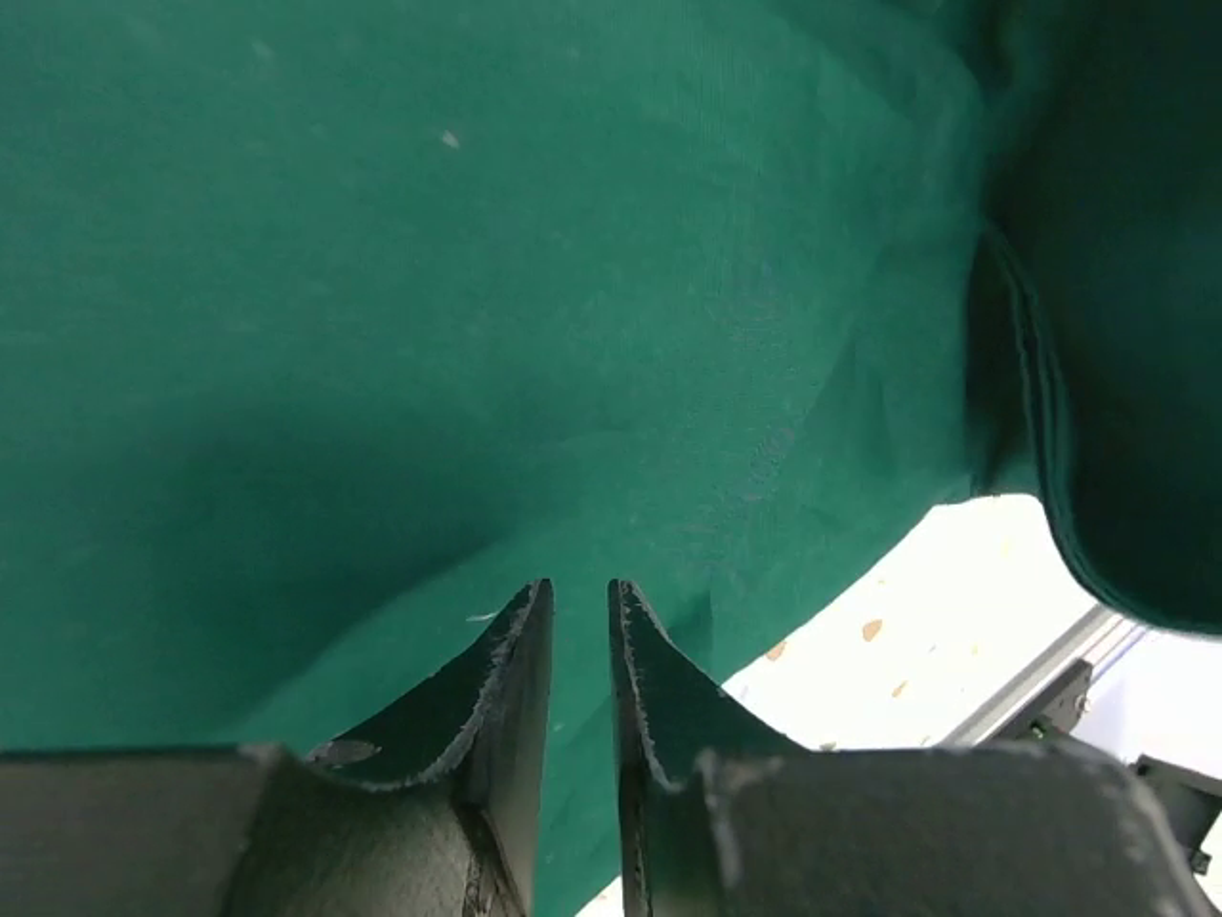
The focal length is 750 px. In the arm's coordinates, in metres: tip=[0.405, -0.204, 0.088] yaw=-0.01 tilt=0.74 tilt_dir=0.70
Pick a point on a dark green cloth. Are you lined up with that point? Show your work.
Dark green cloth: at (413, 306)
Going straight down, the gripper lands at: (520, 537)
Gap right in the image ~ -0.022 m
Gap up in the image ~ 0.054 m
Image right, in the arm's axes = (cos(yaw), sin(yaw)) = (cos(-0.01), sin(-0.01)) = (1.000, -0.010)
Image up, in the arm's axes = (-sin(yaw), cos(yaw)) = (0.010, 1.000)
Move = gap right * image right + gap up * image up = -0.022 * (1.000, -0.010) + 0.054 * (0.010, 1.000) = (-0.021, 0.054) m
New position = tip + move = (0.405, -0.204) + (-0.021, 0.054) = (0.384, -0.150) m
Length of the move = sqrt((-0.021)**2 + 0.054**2) = 0.058 m
Lined up (within 0.02 m)? 0.058 >= 0.02, so no
